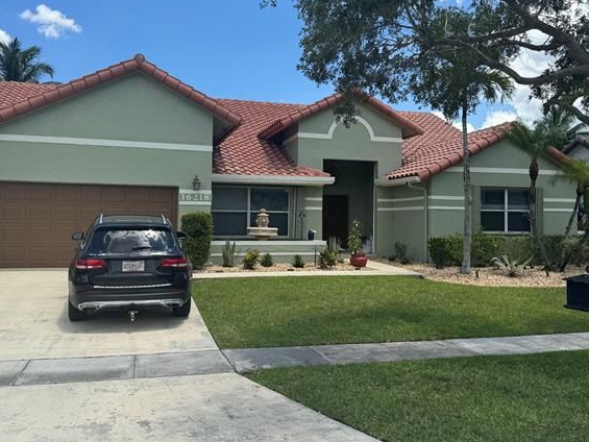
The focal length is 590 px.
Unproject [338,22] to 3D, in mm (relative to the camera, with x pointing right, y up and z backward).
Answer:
(626, 2836, -8308)

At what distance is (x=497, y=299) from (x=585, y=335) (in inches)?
124

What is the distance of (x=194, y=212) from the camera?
54.4ft

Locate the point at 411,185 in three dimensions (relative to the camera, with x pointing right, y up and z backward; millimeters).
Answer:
(3945, 1218, -19774)

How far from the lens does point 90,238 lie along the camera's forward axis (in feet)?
30.4

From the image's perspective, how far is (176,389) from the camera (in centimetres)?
637

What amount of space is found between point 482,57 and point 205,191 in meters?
9.91

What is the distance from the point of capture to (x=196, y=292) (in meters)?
12.4

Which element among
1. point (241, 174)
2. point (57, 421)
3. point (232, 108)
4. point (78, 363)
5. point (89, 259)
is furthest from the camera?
point (232, 108)

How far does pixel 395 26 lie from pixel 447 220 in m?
11.4

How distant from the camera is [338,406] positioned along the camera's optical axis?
18.9 feet

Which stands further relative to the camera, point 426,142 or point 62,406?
point 426,142

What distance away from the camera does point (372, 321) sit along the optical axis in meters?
9.83

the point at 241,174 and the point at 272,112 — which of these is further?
the point at 272,112

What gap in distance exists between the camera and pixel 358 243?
17.6 metres

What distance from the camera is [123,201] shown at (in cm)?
1666

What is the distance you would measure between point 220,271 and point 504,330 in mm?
8690

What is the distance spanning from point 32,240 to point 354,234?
354 inches

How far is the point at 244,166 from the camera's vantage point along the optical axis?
18638mm

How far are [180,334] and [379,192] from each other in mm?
13888

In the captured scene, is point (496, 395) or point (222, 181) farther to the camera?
point (222, 181)

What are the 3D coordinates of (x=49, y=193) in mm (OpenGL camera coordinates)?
(-6634, 754, -16025)

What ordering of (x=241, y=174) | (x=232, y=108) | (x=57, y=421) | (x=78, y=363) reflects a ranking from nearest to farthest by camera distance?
1. (x=57, y=421)
2. (x=78, y=363)
3. (x=241, y=174)
4. (x=232, y=108)
